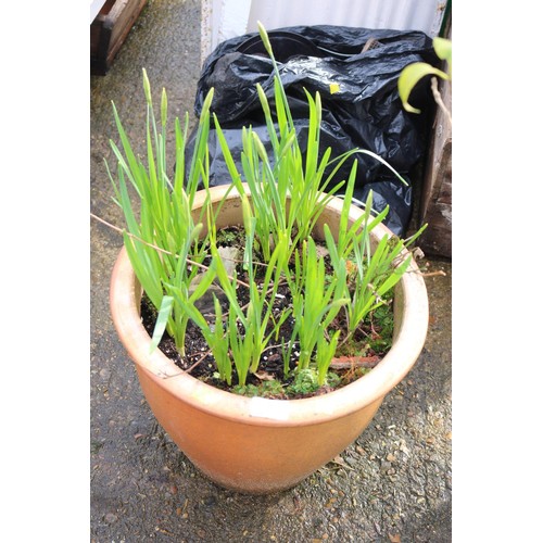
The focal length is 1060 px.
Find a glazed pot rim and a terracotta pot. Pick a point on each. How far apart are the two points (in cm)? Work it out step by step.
Glazed pot rim: pixel (264, 405), depth ≈ 122.1 cm
Terracotta pot: pixel (259, 421), depth ≈ 121.6 cm
Offset in the image plane ≈ 1.9 cm
Depth offset = 122.1 - 121.6 = 0.5 cm
Total distance = √(offset in the image plane² + depth offset²) = √(1.9² + 0.5²) = 2.0 cm
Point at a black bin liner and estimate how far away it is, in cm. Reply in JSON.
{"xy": [342, 110], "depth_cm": 179.4}
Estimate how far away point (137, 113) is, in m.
2.06
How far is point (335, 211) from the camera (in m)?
1.44
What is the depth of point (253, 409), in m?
1.22
